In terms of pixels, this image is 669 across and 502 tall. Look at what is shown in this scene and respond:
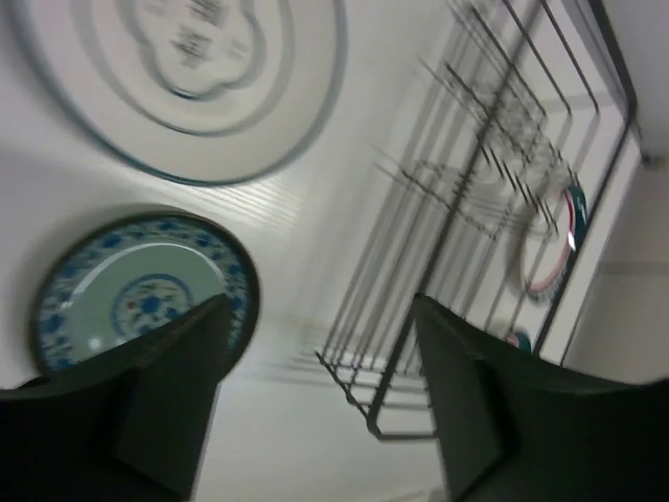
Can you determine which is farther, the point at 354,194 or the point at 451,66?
the point at 451,66

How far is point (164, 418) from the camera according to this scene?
95mm

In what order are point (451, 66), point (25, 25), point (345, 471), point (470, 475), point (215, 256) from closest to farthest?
point (470, 475), point (25, 25), point (215, 256), point (451, 66), point (345, 471)

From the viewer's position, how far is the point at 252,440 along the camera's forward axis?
1.237 feet

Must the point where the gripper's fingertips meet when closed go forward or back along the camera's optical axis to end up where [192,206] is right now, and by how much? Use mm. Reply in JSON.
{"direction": "forward", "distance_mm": 136}

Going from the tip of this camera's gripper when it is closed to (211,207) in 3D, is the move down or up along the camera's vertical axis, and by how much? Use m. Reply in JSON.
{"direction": "up", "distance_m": 0.050}

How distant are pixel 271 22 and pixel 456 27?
0.207 m

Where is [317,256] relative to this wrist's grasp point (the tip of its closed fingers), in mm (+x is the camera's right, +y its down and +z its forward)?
(-12, -14, 217)

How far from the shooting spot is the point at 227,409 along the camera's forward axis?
13.76 inches

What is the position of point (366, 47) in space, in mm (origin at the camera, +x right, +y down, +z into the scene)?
(23, -170, 339)

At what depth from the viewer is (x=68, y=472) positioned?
0.064 m

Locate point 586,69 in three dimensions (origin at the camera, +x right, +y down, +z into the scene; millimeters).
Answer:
(365, -267, 595)

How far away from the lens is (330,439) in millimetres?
446

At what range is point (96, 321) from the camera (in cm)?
26.4

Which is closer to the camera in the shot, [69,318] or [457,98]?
[69,318]

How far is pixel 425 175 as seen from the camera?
1.399 feet

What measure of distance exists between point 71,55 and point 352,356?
342 mm

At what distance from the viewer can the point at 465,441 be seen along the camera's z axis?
0.306ft

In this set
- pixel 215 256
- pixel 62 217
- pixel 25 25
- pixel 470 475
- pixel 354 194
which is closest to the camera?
pixel 470 475

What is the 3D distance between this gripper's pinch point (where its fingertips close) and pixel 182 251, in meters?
0.172

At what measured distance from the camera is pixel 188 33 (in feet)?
0.835

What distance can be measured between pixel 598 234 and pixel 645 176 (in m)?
0.363

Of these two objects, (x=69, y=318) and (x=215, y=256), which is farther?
(x=215, y=256)

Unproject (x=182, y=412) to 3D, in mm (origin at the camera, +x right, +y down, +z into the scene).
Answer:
(-41, 42, 106)

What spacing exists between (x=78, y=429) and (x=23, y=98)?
22.4 cm

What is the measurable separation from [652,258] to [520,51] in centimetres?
76.1

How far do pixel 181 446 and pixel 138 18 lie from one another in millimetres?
240
